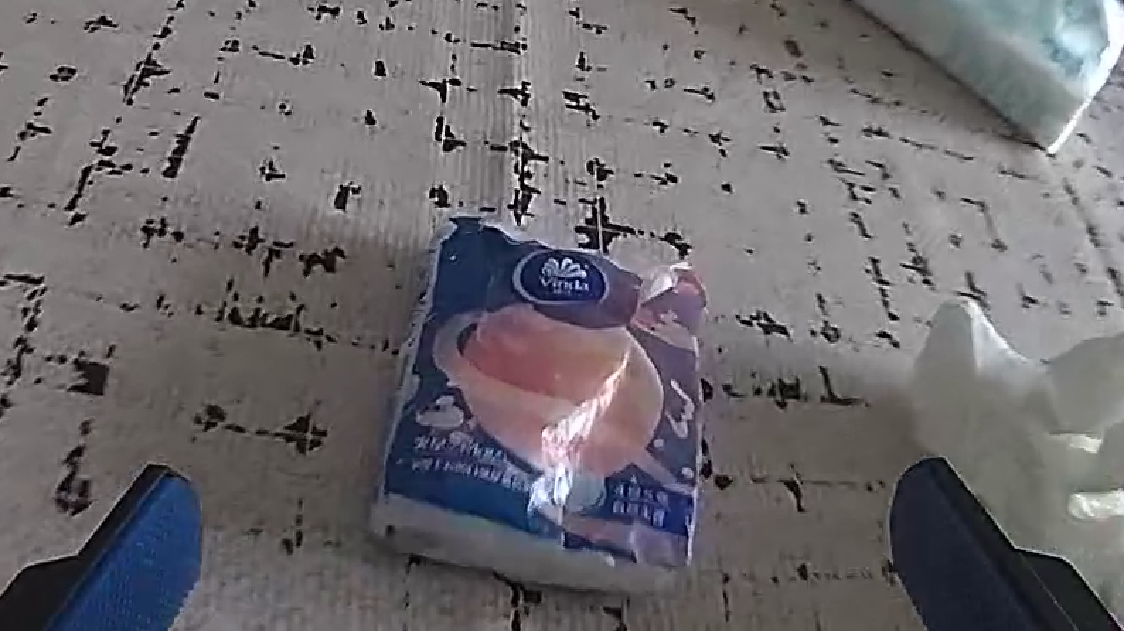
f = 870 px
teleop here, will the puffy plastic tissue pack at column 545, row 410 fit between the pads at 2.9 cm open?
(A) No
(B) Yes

(A)

